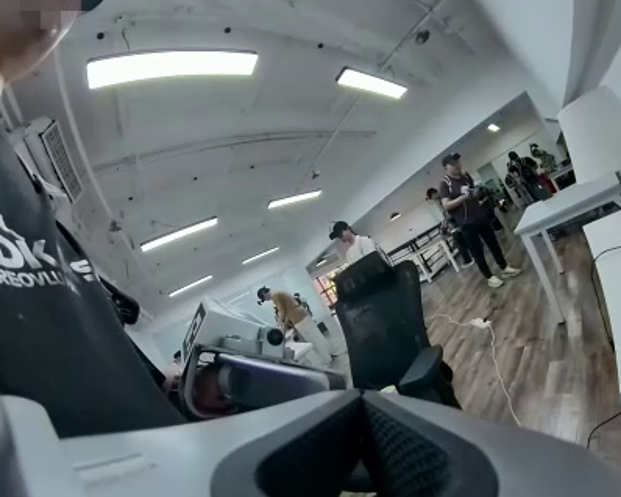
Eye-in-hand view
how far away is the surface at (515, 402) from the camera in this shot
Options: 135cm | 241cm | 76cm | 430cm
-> 76cm
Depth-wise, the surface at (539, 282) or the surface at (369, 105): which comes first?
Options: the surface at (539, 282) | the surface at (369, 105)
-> the surface at (539, 282)
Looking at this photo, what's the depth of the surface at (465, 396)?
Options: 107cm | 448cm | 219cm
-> 107cm
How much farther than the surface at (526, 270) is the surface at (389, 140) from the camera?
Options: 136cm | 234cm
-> 234cm
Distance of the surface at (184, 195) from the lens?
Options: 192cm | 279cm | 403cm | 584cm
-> 403cm
